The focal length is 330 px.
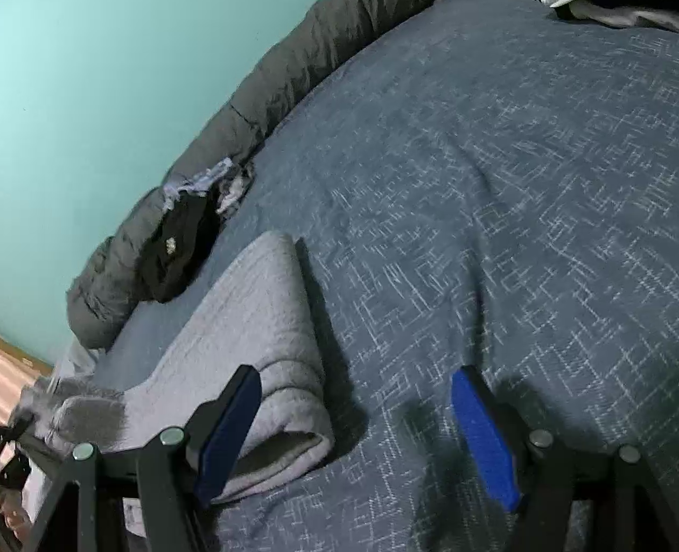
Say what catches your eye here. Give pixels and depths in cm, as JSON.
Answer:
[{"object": "blue patterned bedspread", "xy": [546, 196], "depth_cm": 15.8}]

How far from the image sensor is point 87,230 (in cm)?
110.5

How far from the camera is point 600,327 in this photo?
0.339 feet

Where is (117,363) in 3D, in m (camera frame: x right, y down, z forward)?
(-0.629, 0.237, 0.760)

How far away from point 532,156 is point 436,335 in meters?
0.131

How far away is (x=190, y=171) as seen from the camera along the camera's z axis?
0.796 m

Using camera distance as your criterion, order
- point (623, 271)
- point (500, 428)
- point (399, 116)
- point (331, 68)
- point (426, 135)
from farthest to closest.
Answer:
point (331, 68) > point (399, 116) > point (426, 135) > point (623, 271) > point (500, 428)

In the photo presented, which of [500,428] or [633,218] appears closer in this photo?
[500,428]

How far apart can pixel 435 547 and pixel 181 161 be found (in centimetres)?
99.7

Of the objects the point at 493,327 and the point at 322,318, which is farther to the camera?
the point at 322,318

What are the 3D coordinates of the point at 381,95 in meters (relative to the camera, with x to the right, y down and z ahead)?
(0.058, -0.262, 0.429)

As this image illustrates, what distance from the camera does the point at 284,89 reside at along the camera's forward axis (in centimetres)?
69.9

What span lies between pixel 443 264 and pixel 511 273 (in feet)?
0.150

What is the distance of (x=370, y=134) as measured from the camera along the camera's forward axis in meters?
0.369

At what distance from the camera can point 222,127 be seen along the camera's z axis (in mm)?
763

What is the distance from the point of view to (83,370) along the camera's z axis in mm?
1044

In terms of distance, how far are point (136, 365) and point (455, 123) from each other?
0.671 metres

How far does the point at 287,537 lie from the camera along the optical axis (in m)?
0.158
